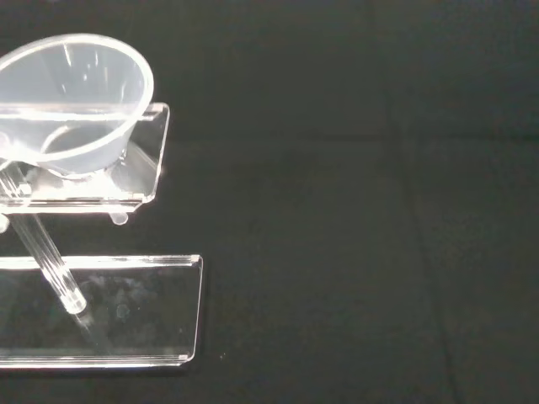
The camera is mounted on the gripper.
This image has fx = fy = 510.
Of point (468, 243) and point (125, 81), point (125, 81) is higher.
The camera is 38.5 centimetres above the table.
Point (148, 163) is 18.4 centimetres above the table.
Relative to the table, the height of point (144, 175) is 18.4 centimetres.
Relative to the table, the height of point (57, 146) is 19.0 centimetres.
